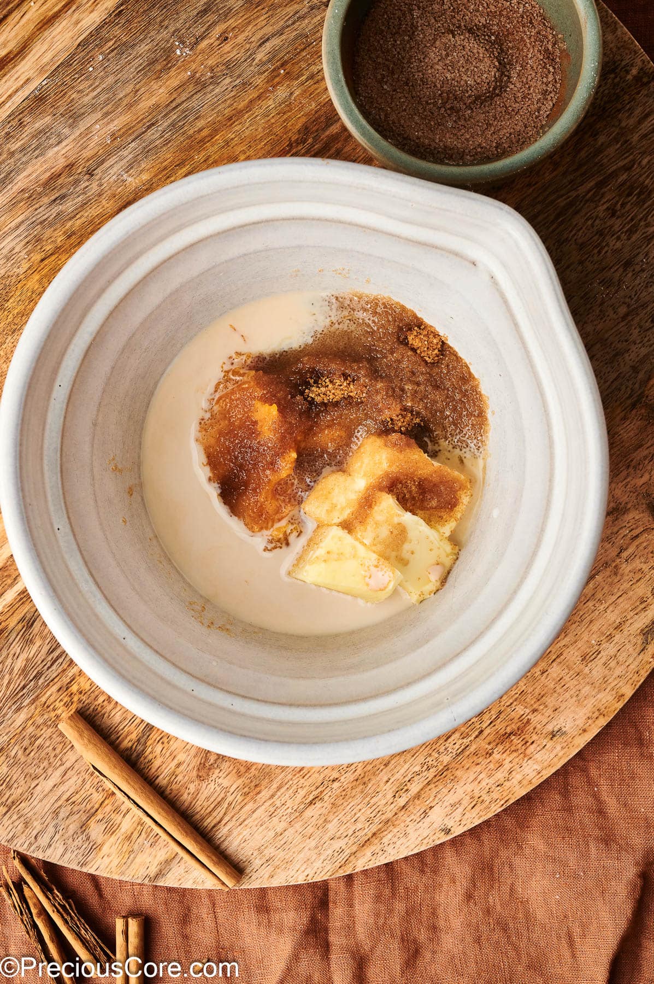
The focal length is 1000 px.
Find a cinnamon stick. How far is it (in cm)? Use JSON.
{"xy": [147, 801], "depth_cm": 33.1}
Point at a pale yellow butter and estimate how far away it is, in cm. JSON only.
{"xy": [344, 566], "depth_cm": 33.6}
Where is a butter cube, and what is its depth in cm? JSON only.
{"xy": [412, 479], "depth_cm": 33.9}
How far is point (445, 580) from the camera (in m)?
0.34
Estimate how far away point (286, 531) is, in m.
0.35
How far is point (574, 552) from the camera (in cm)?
29.9
